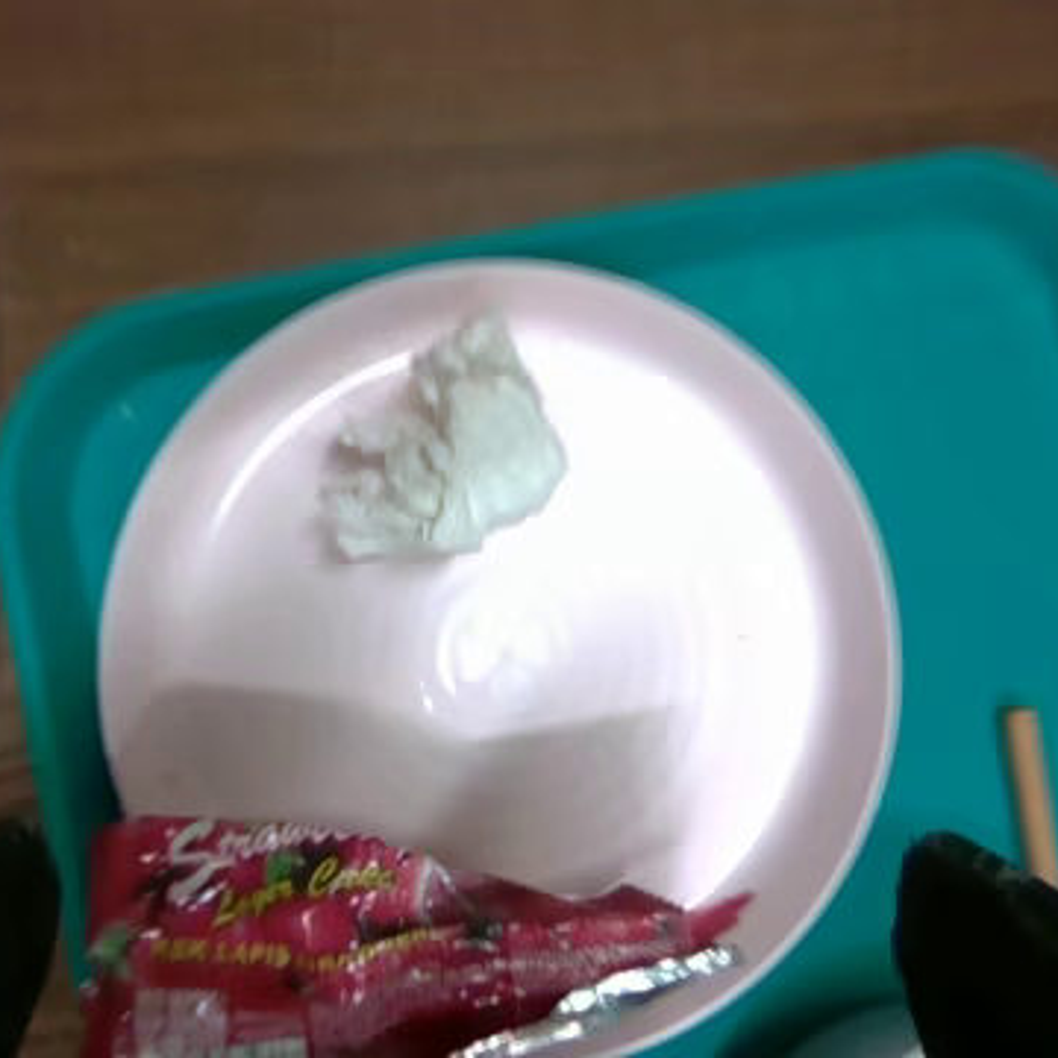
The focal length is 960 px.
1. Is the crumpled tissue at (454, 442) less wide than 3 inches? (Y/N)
Y
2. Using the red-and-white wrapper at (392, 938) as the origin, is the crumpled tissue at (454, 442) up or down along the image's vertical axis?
up
